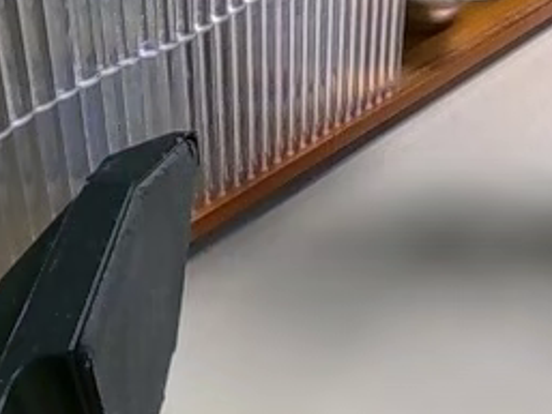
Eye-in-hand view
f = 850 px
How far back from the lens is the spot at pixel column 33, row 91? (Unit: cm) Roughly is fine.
about 25 cm

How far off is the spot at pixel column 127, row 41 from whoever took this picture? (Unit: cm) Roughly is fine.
about 26 cm

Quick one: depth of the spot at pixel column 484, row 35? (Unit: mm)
about 457 mm

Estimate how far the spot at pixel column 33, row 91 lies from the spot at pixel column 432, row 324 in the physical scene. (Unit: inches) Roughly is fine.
about 6 in

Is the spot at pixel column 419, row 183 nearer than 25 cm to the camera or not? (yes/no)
no

